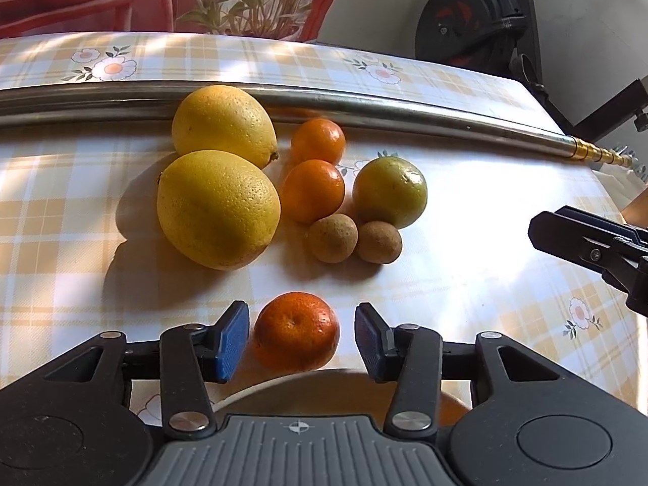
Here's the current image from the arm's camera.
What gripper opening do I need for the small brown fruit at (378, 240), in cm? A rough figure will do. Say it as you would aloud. three centimetres
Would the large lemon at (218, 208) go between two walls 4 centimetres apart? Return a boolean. false
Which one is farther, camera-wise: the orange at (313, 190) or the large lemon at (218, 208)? the orange
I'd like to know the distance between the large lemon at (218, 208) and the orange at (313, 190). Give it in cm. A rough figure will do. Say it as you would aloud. seven centimetres
